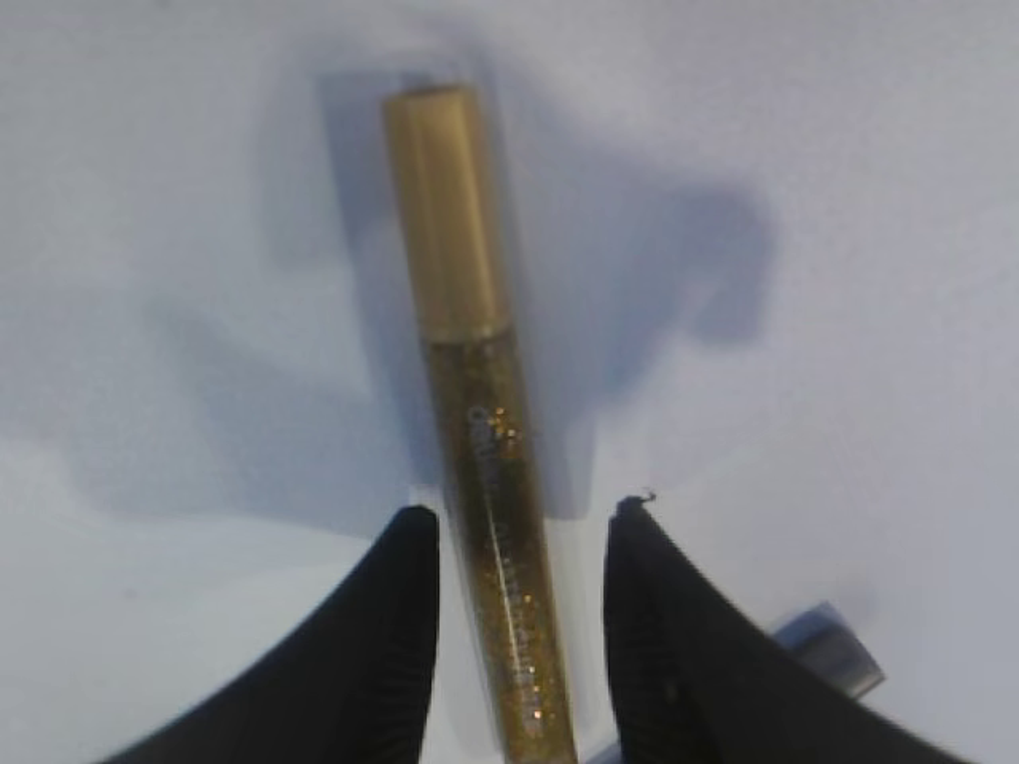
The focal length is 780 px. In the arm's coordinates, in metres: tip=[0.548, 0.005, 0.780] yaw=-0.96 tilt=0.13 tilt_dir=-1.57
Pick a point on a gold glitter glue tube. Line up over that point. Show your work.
Gold glitter glue tube: pixel (476, 430)
Spot straight below the gripper: (523, 552)
Error right in the image: about -0.006 m
Error up in the image: about 0.023 m
Image right, in the arm's axes = (cos(yaw), sin(yaw)) = (cos(-0.96), sin(-0.96)) = (0.574, -0.819)
Image up, in the arm's axes = (-sin(yaw), cos(yaw)) = (0.819, 0.574)
Move = error right * image right + error up * image up = -0.006 * (0.574, -0.819) + 0.023 * (0.819, 0.574) = (0.015, 0.018) m
New position = tip + move = (0.548, 0.005) + (0.015, 0.018) = (0.563, 0.023) m
Distance to move = sqrt(0.015^2 + 0.018^2) = 0.023 m
Lined up already (within 0.02 m)? 0.023 >= 0.02, so no
